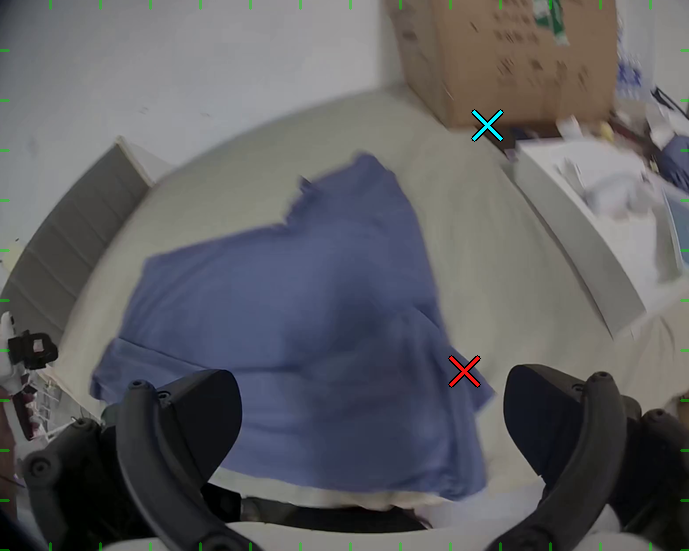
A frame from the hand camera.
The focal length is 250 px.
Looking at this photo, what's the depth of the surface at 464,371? 19.0 cm
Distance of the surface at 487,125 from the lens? 43.3 cm
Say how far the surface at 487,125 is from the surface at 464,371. 53.3 cm
